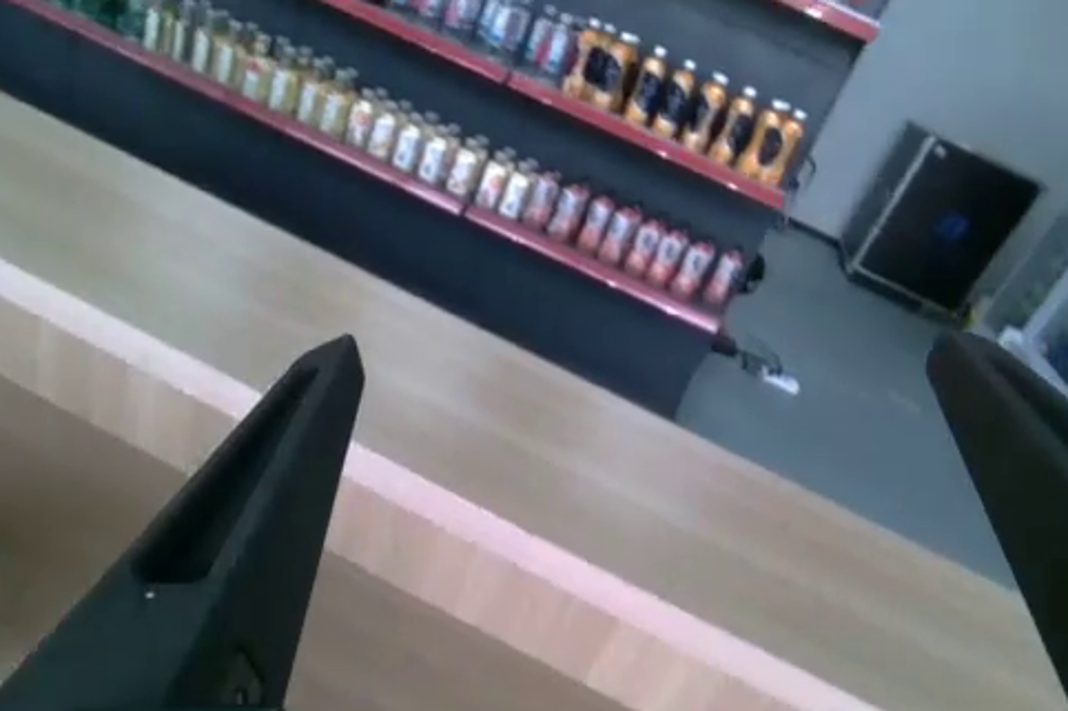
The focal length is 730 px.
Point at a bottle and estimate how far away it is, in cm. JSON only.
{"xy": [732, 140], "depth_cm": 188.4}
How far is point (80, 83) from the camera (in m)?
2.213
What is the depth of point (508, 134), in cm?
217.9
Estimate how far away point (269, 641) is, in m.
0.084
